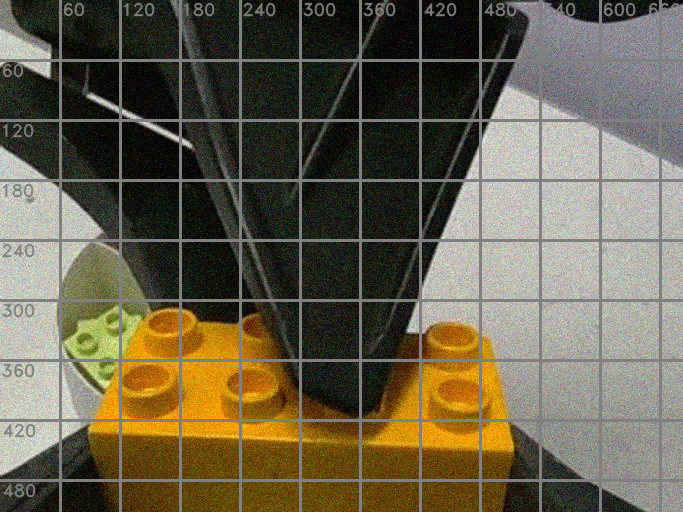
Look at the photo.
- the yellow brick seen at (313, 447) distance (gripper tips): 0.04 metres
